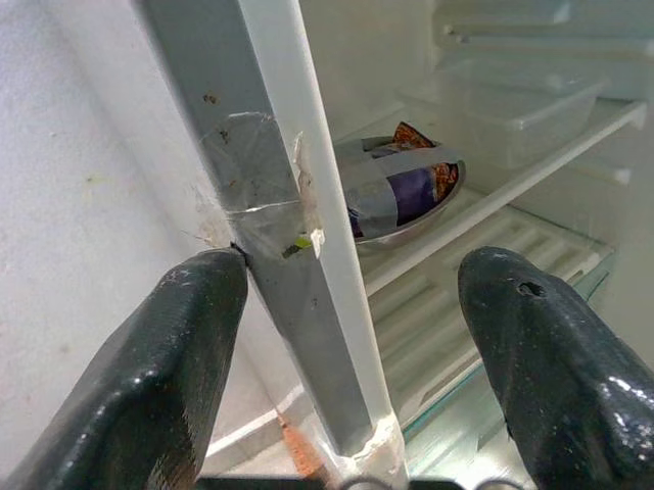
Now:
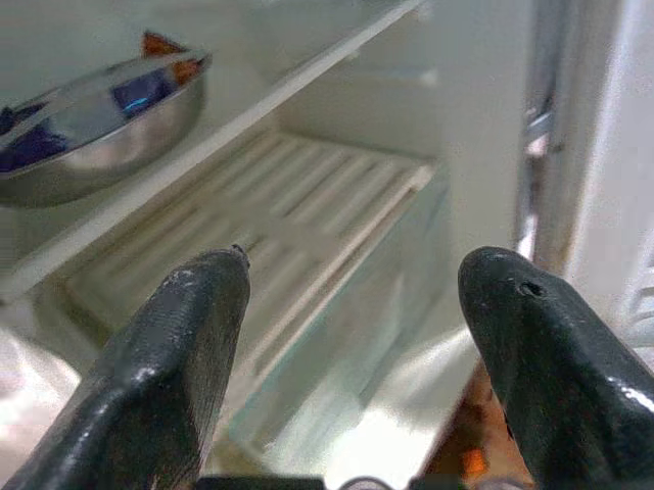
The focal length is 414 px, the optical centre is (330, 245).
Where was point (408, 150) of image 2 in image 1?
[577, 229]
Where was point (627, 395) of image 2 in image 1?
on the gripper
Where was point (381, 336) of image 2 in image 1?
hidden
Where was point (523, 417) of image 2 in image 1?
on the gripper
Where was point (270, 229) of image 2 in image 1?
[444, 279]
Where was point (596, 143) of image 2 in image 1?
out of view
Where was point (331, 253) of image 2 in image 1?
hidden
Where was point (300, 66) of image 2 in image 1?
[526, 171]
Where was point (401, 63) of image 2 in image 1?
[595, 157]
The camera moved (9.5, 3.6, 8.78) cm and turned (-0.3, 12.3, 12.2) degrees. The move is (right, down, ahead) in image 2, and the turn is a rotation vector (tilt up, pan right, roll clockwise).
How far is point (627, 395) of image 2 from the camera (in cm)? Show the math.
Same point in image 1: it moves with the camera, so can't triangulate
Estimated depth: about 5.5 cm
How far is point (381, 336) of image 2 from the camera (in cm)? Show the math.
Same point in image 1: hidden, so can't triangulate
Estimated depth: about 50.2 cm
